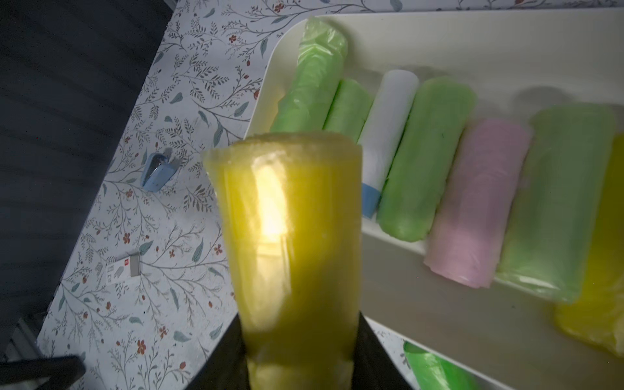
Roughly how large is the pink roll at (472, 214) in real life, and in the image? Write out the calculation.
Physical size ≈ 13.1 cm
Opposite edges: (454, 280), (500, 120)
Apparent size = sqrt((500 - 454)^2 + (280 - 120)^2) = 166 px
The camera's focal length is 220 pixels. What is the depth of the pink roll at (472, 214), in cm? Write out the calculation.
Depth = focal length * physical size / apparent size = 220 * 13.1 / 166 = 17.4 cm
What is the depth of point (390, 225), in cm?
20.3
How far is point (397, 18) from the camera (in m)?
0.20
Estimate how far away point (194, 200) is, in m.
0.34
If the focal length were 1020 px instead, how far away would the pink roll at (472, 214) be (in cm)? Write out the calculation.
Depth = focal length * physical size / apparent size = 1020 * 13.1 / 166 = 80.5 cm
